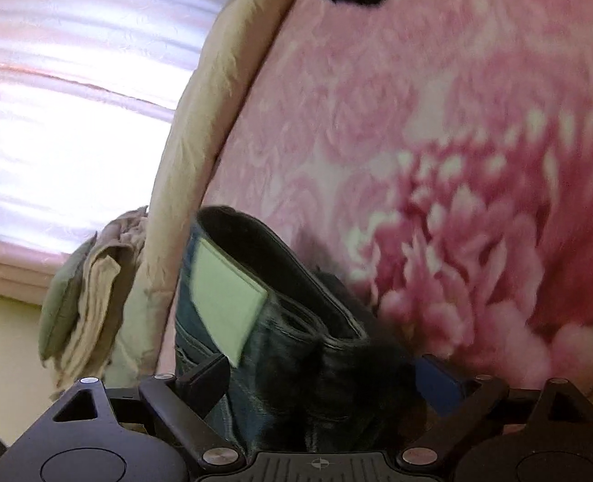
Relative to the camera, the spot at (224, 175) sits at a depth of 65.3 centimetres.
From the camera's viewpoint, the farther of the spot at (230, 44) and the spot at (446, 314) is the spot at (230, 44).
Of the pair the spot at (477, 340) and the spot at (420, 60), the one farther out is the spot at (420, 60).
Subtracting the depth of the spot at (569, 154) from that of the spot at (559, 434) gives -7.0 centimetres.
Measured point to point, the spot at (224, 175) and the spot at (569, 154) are 60.7 centimetres apart.
